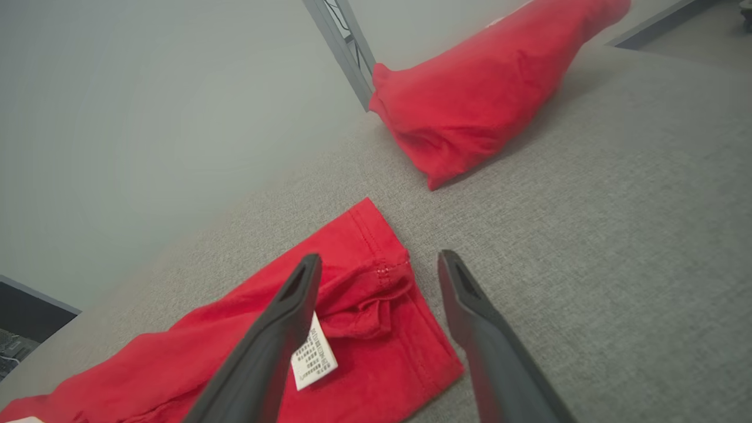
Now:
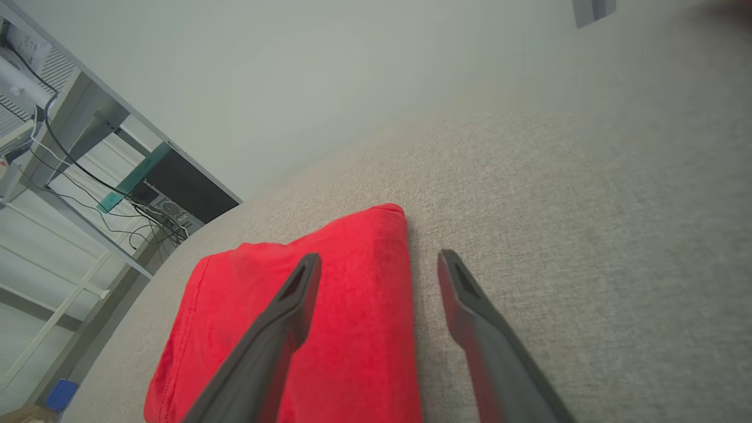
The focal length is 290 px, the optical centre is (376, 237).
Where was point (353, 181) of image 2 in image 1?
[158, 291]
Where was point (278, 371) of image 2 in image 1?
on the gripper
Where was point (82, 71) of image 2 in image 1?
out of view
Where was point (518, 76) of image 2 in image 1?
[287, 179]
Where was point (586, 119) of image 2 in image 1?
[306, 222]
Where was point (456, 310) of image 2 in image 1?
on the gripper
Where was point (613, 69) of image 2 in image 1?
[332, 176]
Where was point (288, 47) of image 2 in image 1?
[109, 152]
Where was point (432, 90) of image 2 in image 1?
[268, 172]
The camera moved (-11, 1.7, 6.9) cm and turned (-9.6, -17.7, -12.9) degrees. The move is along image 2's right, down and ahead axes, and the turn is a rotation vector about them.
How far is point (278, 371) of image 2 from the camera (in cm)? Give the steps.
In image 1: it moves with the camera, so can't triangulate
Estimated depth ≈ 6.9 cm
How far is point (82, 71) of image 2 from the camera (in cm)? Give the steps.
In image 1: out of view, so can't triangulate
Estimated depth ≈ 70.1 cm
